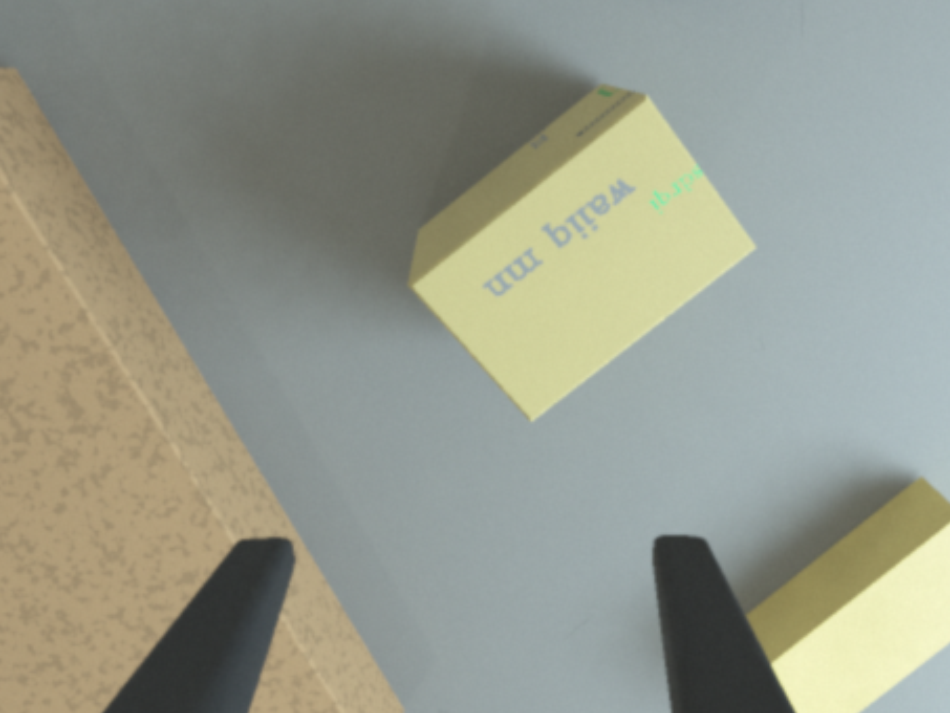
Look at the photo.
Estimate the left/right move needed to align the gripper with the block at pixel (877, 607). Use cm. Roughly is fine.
Right by 12 centimetres.

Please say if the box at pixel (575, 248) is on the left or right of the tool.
Right.

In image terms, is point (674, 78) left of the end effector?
No.

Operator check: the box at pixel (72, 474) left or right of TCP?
Left.

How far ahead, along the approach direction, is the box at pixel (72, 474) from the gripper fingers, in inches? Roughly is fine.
4 inches.

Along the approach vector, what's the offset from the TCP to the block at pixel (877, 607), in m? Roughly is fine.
0.11 metres.

